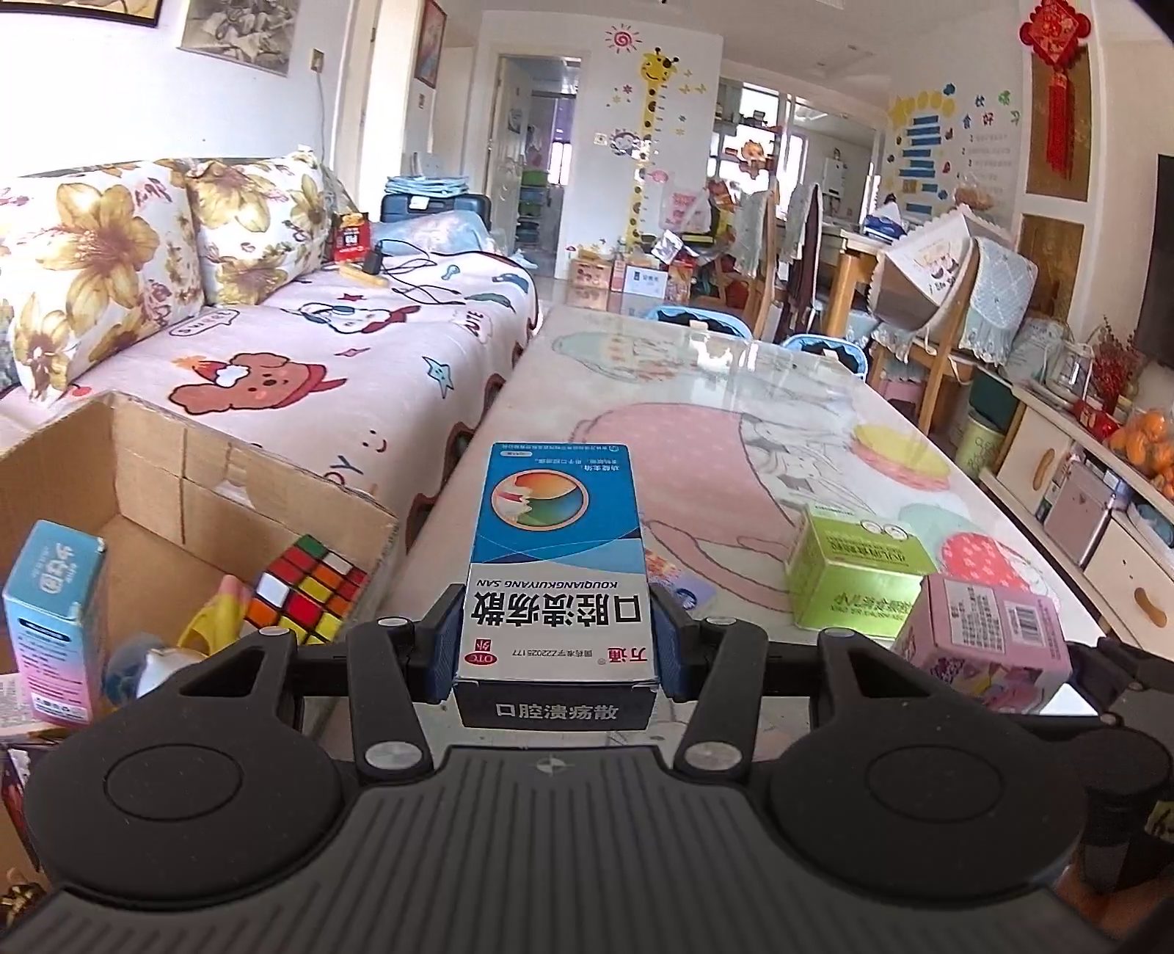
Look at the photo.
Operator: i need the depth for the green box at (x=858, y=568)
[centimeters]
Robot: Close to 25.1 cm.
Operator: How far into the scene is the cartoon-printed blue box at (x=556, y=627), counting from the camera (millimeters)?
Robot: It's 118 mm away.
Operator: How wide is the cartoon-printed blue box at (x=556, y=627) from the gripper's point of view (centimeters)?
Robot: Maybe 4.3 cm.
